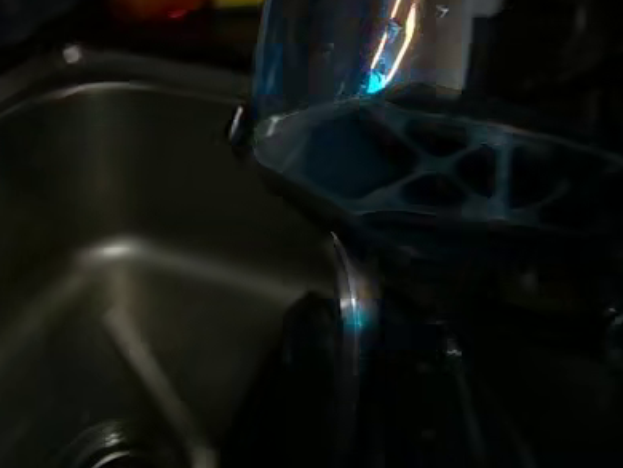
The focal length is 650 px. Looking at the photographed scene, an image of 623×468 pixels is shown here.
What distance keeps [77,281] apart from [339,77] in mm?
526

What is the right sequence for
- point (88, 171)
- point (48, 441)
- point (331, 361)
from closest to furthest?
point (331, 361), point (48, 441), point (88, 171)

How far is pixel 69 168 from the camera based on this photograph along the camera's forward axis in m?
0.563

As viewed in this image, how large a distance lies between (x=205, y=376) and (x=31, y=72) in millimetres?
296

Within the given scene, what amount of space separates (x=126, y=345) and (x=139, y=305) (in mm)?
48

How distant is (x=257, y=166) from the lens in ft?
0.326

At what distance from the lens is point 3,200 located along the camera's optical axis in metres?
0.511

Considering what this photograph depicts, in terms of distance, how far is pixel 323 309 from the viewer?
0.298 feet

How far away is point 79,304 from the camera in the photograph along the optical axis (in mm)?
575

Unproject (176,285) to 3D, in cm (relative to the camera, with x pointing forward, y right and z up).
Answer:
(61.0, -12.8, -4.8)

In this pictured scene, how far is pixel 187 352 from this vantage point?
55.4cm

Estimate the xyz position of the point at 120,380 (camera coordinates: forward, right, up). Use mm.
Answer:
(522, -155, -119)

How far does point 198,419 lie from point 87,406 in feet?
0.290

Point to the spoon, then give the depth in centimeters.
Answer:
(357,312), 8.9 centimeters

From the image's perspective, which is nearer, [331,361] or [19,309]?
[331,361]

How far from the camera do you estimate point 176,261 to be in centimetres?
61.8

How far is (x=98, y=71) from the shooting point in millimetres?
570

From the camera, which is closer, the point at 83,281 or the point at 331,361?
the point at 331,361
